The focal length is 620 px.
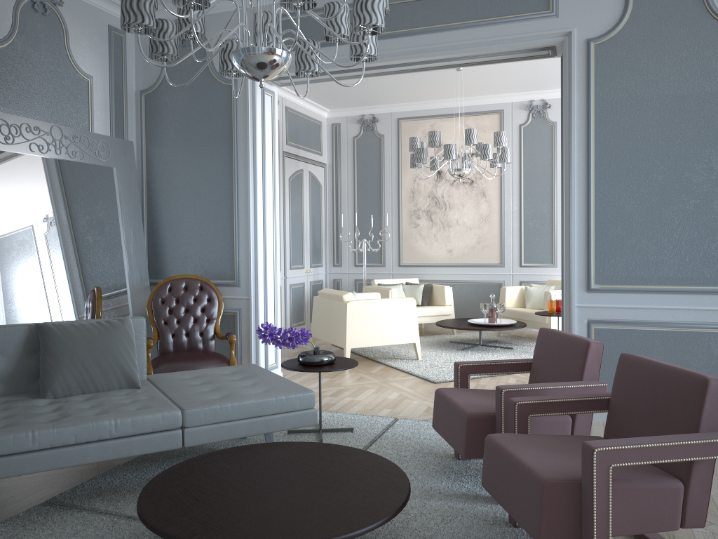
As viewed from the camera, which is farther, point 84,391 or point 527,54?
point 527,54

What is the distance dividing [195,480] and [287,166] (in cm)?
522

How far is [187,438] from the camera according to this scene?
2.51 metres

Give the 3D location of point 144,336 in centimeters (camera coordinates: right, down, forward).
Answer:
(-107, 39, 309)

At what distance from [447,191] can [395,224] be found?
2.51 feet

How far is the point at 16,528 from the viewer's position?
225 centimetres

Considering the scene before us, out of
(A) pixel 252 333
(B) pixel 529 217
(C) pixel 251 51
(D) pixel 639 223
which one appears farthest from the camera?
(B) pixel 529 217

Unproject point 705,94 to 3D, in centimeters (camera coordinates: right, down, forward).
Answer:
(187, -88, 334)

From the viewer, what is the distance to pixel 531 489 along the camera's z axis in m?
1.81

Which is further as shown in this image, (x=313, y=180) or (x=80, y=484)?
(x=313, y=180)

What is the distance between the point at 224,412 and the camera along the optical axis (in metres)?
2.59

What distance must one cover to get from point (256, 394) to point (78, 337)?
33.5 inches

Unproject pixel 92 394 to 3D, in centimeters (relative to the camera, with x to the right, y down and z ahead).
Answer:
(-118, 60, 276)

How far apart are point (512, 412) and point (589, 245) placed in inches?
65.3

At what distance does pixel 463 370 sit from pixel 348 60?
7.28ft

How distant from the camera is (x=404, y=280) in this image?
23.9 ft

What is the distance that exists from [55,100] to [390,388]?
292 centimetres

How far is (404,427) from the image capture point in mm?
3453

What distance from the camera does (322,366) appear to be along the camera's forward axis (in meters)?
3.23

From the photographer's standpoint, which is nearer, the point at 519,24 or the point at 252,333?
the point at 519,24

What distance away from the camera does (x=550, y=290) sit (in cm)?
658

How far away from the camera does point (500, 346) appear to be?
612 cm

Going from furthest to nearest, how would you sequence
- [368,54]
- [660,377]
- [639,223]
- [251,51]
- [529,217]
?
[529,217] → [639,223] → [368,54] → [251,51] → [660,377]
